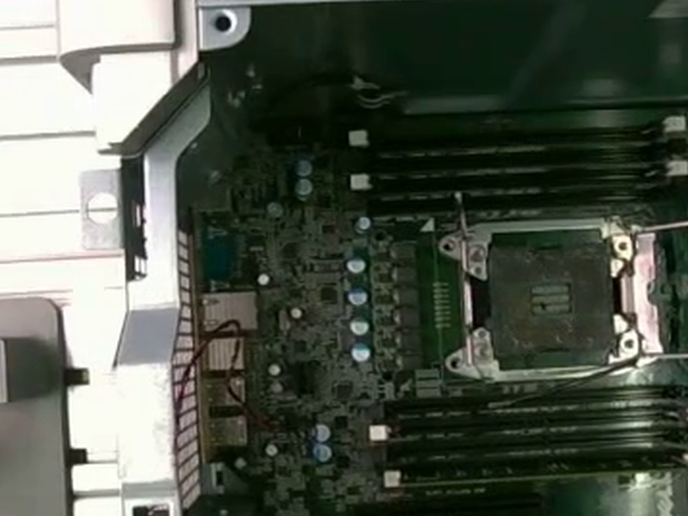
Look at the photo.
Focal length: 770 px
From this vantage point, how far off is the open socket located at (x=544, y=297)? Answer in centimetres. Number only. 36.2
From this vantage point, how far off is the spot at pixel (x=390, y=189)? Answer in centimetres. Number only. 36.5
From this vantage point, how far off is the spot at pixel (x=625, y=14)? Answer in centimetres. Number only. 24.9
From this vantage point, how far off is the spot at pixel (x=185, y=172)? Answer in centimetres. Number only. 24.6
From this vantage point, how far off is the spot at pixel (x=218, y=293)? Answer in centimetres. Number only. 33.2
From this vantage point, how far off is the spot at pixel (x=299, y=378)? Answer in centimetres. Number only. 35.5
